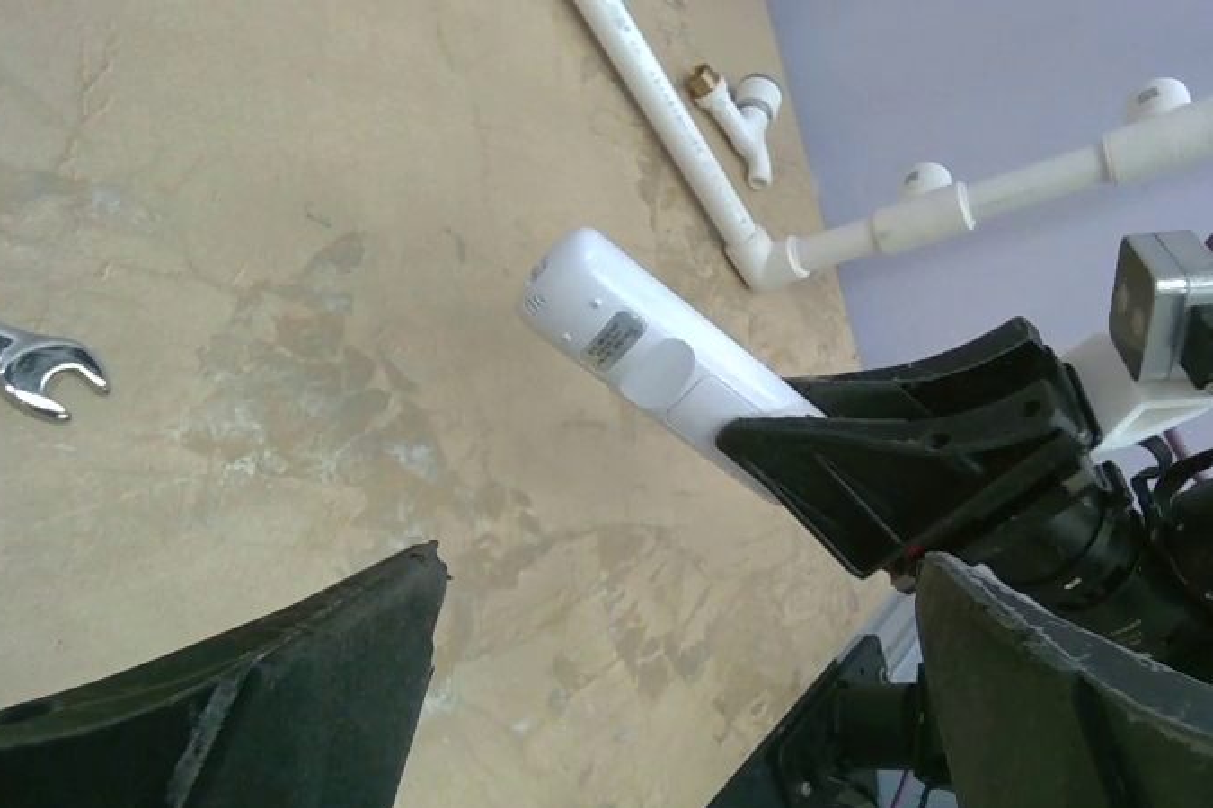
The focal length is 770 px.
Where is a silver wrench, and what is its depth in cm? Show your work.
Pixel: (24, 358)
Edges: (8, 398), (32, 332)
Apparent span = √((32 - 8)² + (398 - 332)²) = 70 px
Real span ≈ 2.0 cm
Distance = focal length × real span / apparent span = 770 × 2.0 / 70 = 22.0 cm
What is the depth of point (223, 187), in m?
0.283
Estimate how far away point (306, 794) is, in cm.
9.7
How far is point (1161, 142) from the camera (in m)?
0.447
